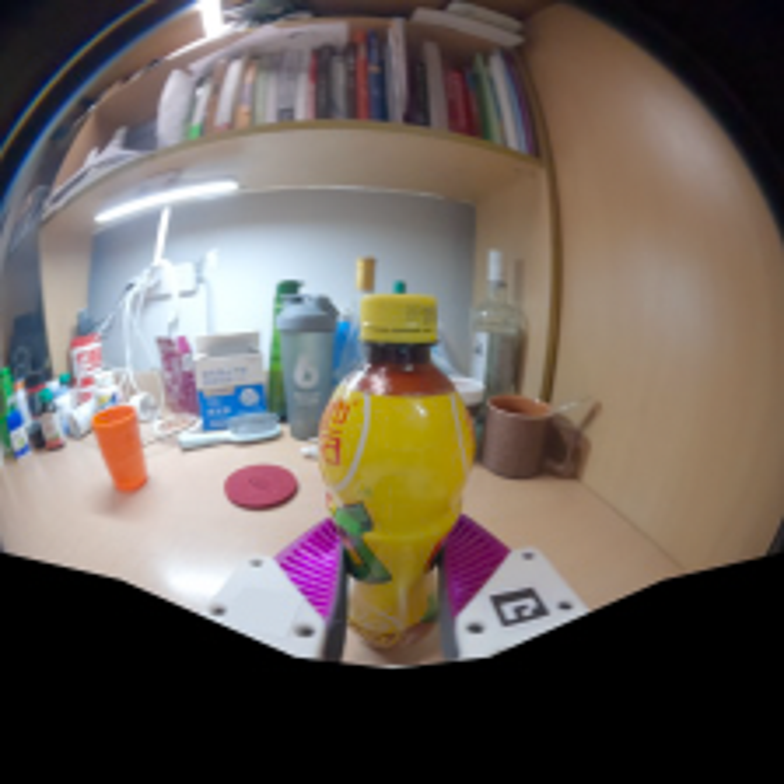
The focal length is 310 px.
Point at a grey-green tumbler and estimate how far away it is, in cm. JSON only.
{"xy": [306, 362], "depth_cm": 42.6}
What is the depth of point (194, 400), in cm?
48.9
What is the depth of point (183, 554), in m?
0.20
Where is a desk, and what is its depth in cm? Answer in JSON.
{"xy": [159, 533], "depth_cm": 20.9}
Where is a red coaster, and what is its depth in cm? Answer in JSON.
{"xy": [260, 488], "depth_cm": 31.9}
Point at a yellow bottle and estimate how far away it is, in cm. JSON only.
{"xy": [397, 467], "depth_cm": 8.2}
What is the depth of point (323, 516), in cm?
29.2
